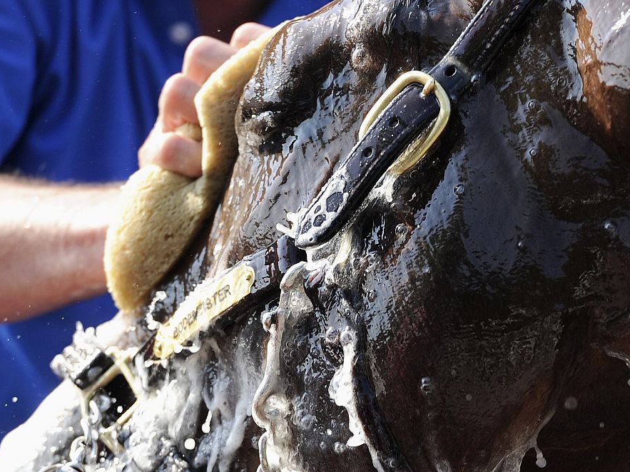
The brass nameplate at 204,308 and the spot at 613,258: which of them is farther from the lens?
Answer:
brass nameplate at 204,308
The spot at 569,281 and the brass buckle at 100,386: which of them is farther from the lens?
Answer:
brass buckle at 100,386
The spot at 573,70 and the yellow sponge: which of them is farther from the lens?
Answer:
yellow sponge
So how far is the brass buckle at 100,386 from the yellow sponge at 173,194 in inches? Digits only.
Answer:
5.5
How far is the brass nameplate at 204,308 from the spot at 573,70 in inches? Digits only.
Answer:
10.8
